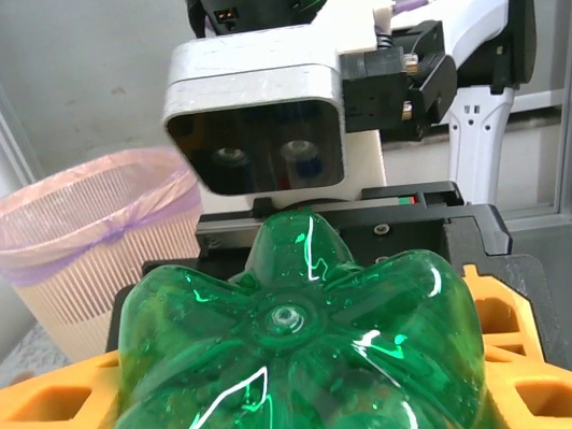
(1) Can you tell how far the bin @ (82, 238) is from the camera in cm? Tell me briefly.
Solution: Looks like 42.1 cm.
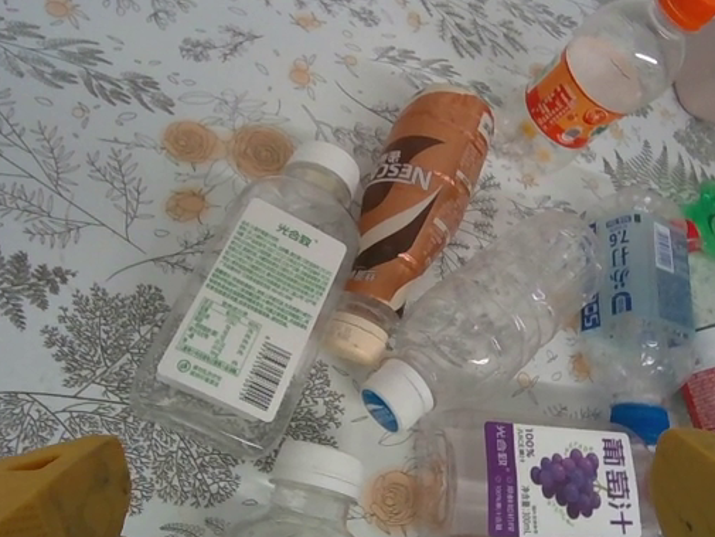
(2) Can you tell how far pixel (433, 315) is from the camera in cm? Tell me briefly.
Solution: Looks like 28.2 cm.
